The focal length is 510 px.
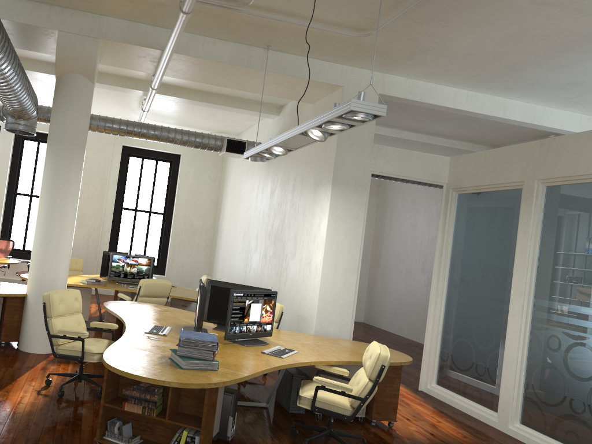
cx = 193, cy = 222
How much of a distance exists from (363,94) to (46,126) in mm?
10509

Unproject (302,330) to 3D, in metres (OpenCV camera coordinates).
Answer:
(1.58, 1.58, 7.44)

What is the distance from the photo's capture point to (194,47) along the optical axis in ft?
22.3

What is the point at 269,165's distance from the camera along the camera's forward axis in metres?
10.0

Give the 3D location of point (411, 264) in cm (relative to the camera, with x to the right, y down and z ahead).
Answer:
(546, 106, 1283)

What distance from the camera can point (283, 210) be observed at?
8885 mm

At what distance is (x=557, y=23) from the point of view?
17.4 ft

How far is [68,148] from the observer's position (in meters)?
6.77

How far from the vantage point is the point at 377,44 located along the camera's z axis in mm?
6380

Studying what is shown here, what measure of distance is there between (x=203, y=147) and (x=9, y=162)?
5.84m

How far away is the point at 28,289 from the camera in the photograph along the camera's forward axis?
6783mm

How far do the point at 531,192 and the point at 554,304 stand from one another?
51.7 inches

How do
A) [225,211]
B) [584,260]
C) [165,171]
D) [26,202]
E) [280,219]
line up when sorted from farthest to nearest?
[165,171], [26,202], [225,211], [280,219], [584,260]

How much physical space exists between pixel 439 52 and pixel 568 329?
3.50 m

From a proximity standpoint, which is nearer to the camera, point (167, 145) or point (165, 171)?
point (167, 145)

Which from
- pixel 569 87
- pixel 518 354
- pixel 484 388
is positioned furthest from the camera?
pixel 569 87

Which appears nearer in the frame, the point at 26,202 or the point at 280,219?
the point at 280,219

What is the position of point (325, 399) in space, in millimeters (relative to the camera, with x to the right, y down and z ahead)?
(1157, 1551, 4488)

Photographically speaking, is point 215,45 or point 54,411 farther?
point 215,45

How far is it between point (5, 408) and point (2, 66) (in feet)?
12.1

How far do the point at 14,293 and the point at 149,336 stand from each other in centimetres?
249

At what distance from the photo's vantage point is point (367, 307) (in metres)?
14.6

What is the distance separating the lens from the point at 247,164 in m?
11.6
